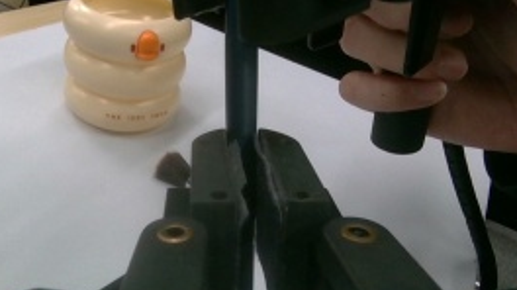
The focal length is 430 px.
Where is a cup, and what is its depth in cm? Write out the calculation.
Location: (126, 55)
Edges: (65, 58), (185, 58)
Apparent span = 185 - 65 = 120 px
True span ≈ 9.6 cm
Depth = focal length * true span / apparent span = 430 * 9.6 / 120 = 34.4 cm
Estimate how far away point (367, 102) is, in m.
0.204
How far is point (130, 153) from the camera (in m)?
0.342
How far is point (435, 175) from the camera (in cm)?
39.7
